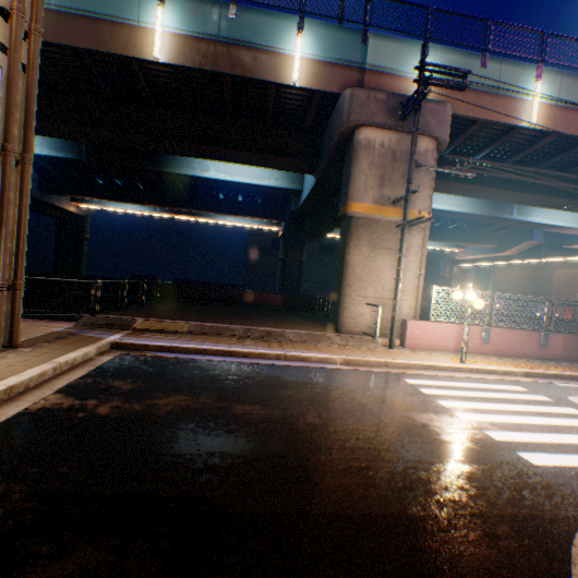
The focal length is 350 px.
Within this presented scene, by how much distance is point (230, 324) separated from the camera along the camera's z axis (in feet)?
41.6

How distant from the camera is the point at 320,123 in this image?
1661 cm

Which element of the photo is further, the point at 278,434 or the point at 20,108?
the point at 20,108

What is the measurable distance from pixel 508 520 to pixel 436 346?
921 cm

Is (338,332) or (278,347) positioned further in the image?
(338,332)

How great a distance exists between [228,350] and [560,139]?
17.5 meters

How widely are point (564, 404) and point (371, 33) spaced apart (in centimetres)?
1416

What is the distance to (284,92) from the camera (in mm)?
14319

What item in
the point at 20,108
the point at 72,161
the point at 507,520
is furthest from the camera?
the point at 72,161

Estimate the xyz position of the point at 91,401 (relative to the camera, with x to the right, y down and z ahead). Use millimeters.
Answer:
(-3011, 1732, 5366)

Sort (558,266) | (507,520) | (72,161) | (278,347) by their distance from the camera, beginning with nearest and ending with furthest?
(507,520) < (278,347) < (72,161) < (558,266)

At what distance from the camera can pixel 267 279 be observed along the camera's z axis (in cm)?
5907

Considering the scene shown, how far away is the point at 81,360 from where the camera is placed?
7309 mm

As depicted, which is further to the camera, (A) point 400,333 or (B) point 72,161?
(B) point 72,161

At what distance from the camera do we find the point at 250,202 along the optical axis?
33.2 m

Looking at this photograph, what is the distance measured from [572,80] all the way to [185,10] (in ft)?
51.8

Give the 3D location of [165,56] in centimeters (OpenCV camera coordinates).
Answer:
(-444, -838, 1292)

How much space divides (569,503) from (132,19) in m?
17.2

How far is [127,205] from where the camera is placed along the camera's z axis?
37207 mm

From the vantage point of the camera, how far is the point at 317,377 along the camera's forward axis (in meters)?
7.95

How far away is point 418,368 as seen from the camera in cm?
973

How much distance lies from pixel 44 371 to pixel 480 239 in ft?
127

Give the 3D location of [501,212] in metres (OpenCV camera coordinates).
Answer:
(14.74, -5.29, 23.95)
